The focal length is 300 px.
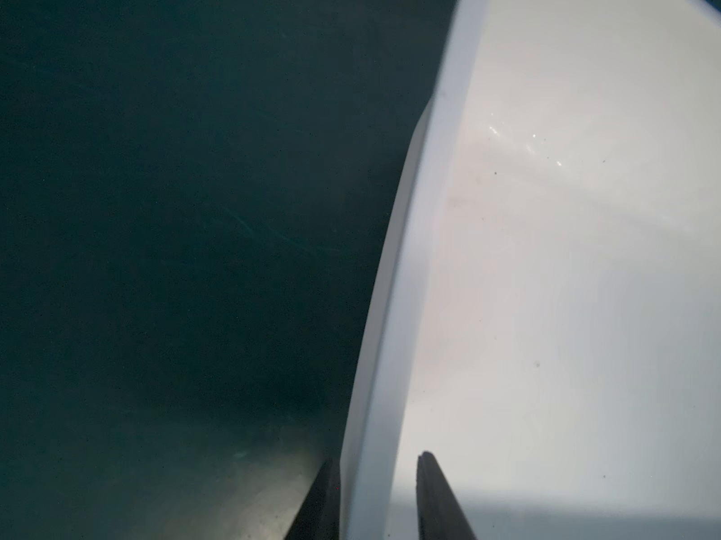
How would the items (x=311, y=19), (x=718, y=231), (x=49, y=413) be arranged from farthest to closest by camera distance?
(x=718, y=231) → (x=311, y=19) → (x=49, y=413)

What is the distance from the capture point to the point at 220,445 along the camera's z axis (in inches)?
5.04

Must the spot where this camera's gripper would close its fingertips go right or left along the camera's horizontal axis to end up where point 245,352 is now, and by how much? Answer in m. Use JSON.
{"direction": "left", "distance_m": 0.055}

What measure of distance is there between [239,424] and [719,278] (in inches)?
11.74

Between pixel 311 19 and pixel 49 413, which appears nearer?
pixel 49 413

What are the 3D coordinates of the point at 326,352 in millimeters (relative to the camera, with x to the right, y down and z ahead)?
(-15, 35, 139)

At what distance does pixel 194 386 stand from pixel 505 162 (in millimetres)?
174

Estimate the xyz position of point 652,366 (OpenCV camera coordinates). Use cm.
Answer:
(17.7, 5.5, 17.1)

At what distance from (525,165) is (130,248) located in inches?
7.25

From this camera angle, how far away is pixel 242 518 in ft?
0.42

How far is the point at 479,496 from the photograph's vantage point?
147 mm

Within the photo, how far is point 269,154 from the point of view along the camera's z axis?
138 millimetres

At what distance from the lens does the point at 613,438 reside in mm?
164

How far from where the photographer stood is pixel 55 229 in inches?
4.75

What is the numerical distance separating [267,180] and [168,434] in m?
0.10

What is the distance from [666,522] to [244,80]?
0.33 metres

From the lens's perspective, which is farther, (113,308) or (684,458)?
(684,458)

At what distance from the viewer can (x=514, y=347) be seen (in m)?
0.15

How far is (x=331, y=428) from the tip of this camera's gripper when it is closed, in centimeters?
5.0

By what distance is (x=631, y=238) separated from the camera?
16.8 cm

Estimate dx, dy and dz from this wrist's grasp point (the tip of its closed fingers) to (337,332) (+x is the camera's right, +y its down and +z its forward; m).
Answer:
(-0.016, -0.025, 0.046)

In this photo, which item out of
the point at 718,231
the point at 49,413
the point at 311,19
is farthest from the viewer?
the point at 718,231

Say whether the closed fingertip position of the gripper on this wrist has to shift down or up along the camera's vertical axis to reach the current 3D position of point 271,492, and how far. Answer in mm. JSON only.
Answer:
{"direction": "down", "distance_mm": 38}

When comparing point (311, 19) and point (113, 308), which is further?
point (311, 19)

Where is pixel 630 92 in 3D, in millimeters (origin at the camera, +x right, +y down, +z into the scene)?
(108, -66, 115)

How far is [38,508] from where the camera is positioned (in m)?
0.12
